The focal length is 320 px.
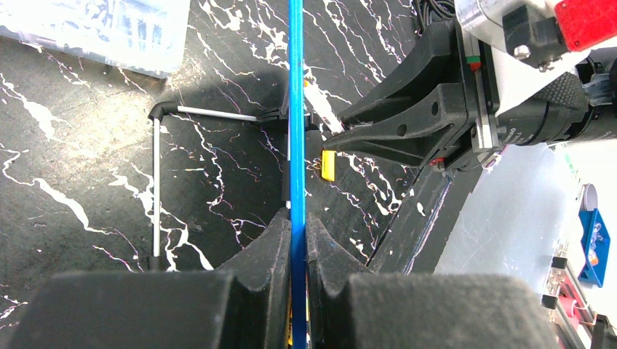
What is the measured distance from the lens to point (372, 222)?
16.42 inches

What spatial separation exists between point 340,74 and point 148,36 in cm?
22.5

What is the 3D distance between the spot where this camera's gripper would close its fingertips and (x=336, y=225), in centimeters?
24.0

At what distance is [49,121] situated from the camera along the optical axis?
234 mm

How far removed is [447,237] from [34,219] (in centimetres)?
51.9

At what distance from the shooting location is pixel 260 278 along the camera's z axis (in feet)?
0.23

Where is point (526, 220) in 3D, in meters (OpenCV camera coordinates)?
(0.493, 0.095, 0.685)

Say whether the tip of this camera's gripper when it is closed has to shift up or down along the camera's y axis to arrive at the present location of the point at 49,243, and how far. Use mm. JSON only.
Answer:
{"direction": "down", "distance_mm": 31}

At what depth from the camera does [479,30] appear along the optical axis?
122mm

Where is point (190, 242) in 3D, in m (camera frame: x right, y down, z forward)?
(-0.102, 0.059, 0.285)

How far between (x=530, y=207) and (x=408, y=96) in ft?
2.20

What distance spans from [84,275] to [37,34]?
271mm

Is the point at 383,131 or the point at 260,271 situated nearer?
the point at 260,271

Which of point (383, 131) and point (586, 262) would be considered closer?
point (383, 131)

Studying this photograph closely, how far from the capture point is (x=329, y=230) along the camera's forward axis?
0.38 meters

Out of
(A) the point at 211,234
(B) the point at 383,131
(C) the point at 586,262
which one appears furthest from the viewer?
(C) the point at 586,262

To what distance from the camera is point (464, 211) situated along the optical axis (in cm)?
54.4

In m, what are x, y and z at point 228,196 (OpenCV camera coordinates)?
(-0.073, 0.019, 0.308)

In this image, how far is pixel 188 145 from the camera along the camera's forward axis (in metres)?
0.29

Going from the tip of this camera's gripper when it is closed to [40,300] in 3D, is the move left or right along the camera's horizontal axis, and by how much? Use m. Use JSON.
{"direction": "left", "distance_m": 0.024}

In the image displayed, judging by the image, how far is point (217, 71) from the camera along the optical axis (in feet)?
1.01

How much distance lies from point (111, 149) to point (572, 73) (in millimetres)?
321

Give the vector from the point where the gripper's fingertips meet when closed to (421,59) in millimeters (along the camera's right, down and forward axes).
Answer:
(72, -86, 33)

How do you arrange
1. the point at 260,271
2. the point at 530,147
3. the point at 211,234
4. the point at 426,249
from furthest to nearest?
the point at 530,147 → the point at 426,249 → the point at 211,234 → the point at 260,271

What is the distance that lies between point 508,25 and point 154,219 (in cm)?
27.2

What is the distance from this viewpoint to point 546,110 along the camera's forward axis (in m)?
0.18
